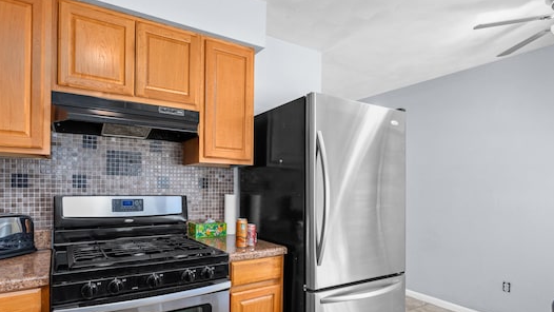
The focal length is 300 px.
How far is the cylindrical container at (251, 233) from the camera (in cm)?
197.9
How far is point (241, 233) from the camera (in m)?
1.964
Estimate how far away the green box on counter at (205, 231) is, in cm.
211.5
